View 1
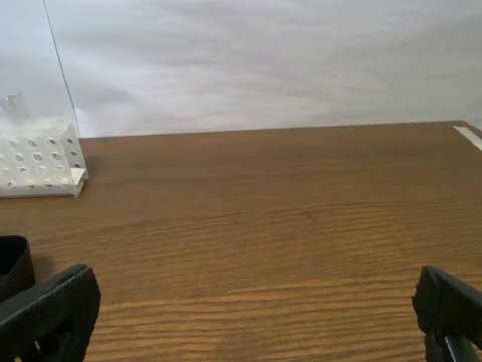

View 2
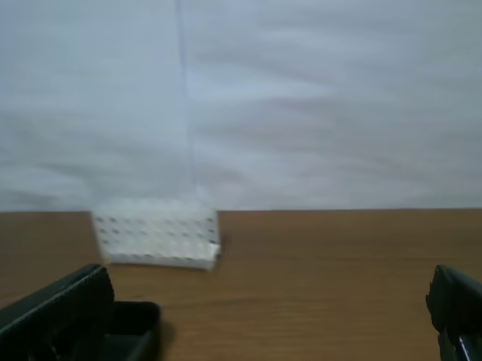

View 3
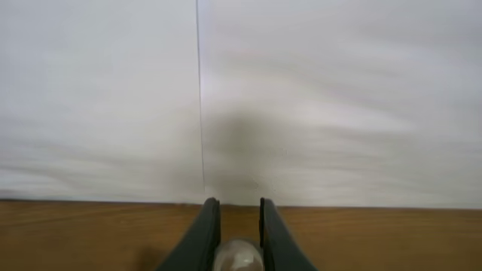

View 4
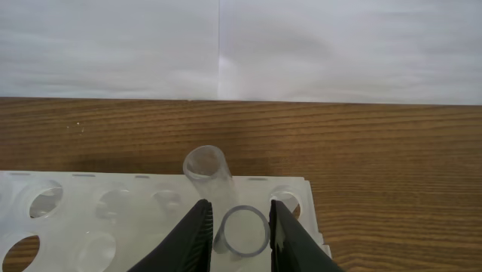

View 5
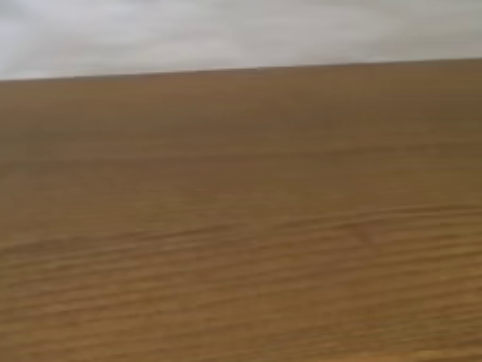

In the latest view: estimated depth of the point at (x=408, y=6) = 0.630 m
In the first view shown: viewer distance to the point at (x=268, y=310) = 0.296 m
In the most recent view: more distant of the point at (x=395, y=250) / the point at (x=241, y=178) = the point at (x=241, y=178)
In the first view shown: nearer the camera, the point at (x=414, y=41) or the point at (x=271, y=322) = the point at (x=271, y=322)
